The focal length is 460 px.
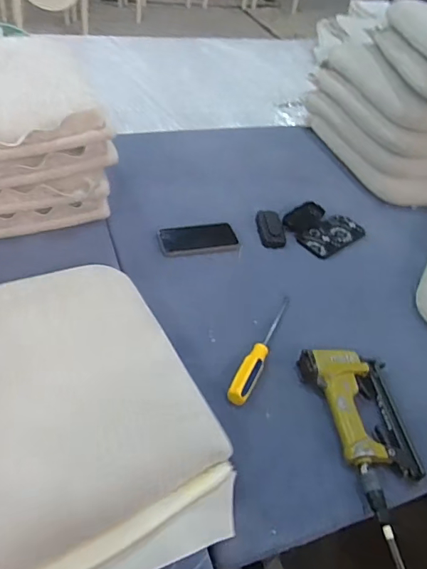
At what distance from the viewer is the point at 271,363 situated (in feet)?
2.509

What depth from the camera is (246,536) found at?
0.600m

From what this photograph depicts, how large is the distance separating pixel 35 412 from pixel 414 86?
1.125 m

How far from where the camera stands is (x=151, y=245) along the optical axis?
3.092 ft

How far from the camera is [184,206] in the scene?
1.016m

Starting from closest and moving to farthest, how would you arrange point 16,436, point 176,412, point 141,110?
1. point 16,436
2. point 176,412
3. point 141,110

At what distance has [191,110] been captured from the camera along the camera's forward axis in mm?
1824

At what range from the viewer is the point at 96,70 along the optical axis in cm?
193.7

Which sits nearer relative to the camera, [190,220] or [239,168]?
[190,220]

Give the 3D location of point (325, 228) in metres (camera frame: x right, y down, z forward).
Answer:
(0.256, -0.131, 1.054)

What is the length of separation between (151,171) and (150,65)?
4.257 ft

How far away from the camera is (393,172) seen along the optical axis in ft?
4.120

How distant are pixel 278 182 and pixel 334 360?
0.574 meters

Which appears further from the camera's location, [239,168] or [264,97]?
[264,97]

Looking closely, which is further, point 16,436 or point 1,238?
point 1,238

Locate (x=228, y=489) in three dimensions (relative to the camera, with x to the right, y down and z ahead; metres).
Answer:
(0.018, 0.257, 0.611)

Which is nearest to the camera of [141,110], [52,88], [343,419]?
[343,419]

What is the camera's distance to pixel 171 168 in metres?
1.094

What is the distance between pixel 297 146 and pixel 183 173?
47.6cm

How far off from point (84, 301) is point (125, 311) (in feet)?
0.210

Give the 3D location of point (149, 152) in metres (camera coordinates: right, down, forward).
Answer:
(-0.164, -0.337, 1.136)

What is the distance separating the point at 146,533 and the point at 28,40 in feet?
3.345

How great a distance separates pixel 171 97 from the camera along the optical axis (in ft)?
6.258
